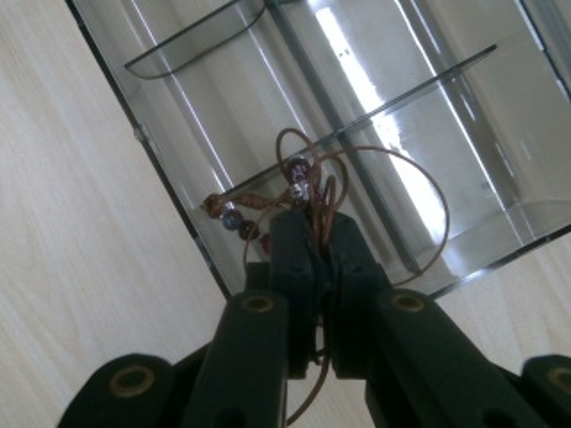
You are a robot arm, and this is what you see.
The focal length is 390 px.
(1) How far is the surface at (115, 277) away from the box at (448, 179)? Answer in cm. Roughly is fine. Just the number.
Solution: 15
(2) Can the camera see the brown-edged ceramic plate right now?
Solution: No.
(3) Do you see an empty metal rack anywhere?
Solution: No.
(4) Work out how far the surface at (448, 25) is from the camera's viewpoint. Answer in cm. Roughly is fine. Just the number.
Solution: 16
